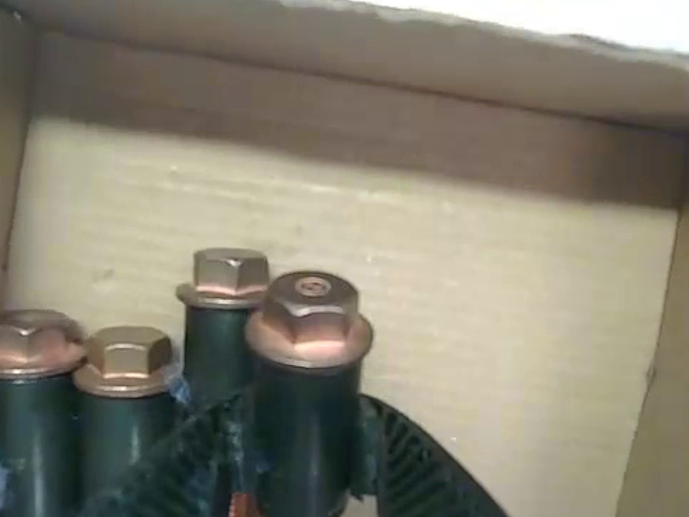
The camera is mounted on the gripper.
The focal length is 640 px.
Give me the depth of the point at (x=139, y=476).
~9.1 cm
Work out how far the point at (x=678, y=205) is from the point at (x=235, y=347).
~10.0 cm
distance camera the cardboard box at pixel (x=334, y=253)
~13.9 cm
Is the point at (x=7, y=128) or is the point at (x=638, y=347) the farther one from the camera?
The point at (x=638, y=347)
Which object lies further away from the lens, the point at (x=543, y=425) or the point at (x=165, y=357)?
The point at (x=543, y=425)
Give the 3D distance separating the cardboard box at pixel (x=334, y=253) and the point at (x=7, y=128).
~6.7 cm
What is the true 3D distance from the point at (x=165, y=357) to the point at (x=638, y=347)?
~10.3 cm
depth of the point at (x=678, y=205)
~14.1 cm
